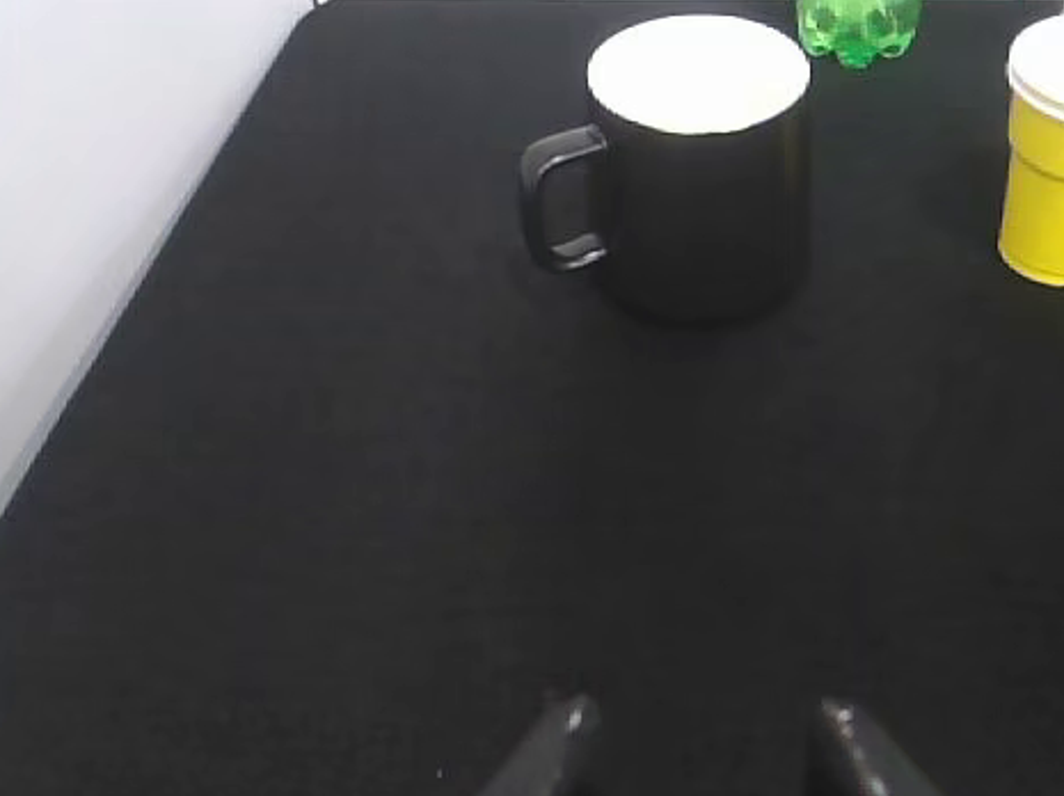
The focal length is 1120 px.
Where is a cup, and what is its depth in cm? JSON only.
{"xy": [692, 142], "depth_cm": 37.6}
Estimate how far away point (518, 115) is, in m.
0.530
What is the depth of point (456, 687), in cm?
31.9
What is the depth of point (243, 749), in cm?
30.8
